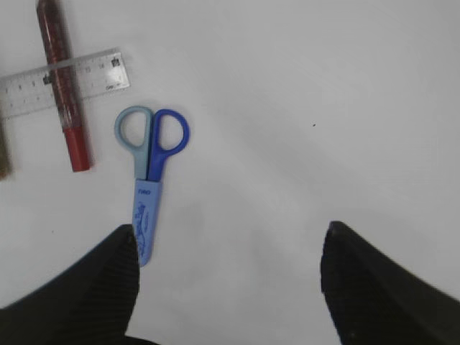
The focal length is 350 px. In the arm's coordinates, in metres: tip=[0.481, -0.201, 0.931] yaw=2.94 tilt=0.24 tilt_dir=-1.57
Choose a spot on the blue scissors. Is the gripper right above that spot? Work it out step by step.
Blue scissors: at (146, 172)
Where the gripper would land: (234, 157)
Offset right in the picture ≈ -0.064 m
Offset up in the picture ≈ -0.011 m
Picture right, in the arm's axes = (cos(yaw), sin(yaw)) = (cos(2.94), sin(2.94)) = (-0.980, 0.200)
Picture up, in the arm's axes = (-sin(yaw), cos(yaw)) = (-0.200, -0.980)
Move = offset right × picture right + offset up × picture up = -0.064 × (-0.980, 0.200) + (-0.011) × (-0.200, -0.980) = (0.065, -0.002) m
Goal = tip + move = (0.481, -0.201) + (0.065, -0.002) = (0.546, -0.203) m
Distance to move = √(0.065² + (-0.002)²) = 0.065 m
Lined up (within 0.02 m)? 0.065 ≥ 0.02, so no
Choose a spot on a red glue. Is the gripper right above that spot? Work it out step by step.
Red glue: at (63, 85)
Where the gripper would land: (234, 157)
Offset right in the picture ≈ -0.119 m
Offset up in the picture ≈ 0.051 m
Picture right, in the arm's axes = (cos(yaw), sin(yaw)) = (cos(2.94), sin(2.94)) = (-0.980, 0.200)
Picture up, in the arm's axes = (-sin(yaw), cos(yaw)) = (-0.200, -0.980)
Move = offset right × picture right + offset up × picture up = -0.119 × (-0.980, 0.200) + 0.051 × (-0.200, -0.980) = (0.106, -0.074) m
Goal = tip + move = (0.481, -0.201) + (0.106, -0.074) = (0.587, -0.275) m
Distance to move = √(0.106² + (-0.074)²) = 0.129 m
Lined up (within 0.02 m)? 0.129 ≥ 0.02, so no
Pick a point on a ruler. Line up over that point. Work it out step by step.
Ruler: at (26, 90)
Where the gripper would land: (234, 157)
Offset right in the picture ≈ -0.151 m
Offset up in the picture ≈ 0.049 m
Picture right, in the arm's axes = (cos(yaw), sin(yaw)) = (cos(2.94), sin(2.94)) = (-0.980, 0.200)
Picture up, in the arm's axes = (-sin(yaw), cos(yaw)) = (-0.200, -0.980)
Move = offset right × picture right + offset up × picture up = -0.151 × (-0.980, 0.200) + 0.049 × (-0.200, -0.980) = (0.138, -0.078) m
Goal = tip + move = (0.481, -0.201) + (0.138, -0.078) = (0.619, -0.279) m
Distance to move = √(0.138² + (-0.078)²) = 0.159 m
Already lined up (within 0.02 m)? 0.159 ≥ 0.02, so no
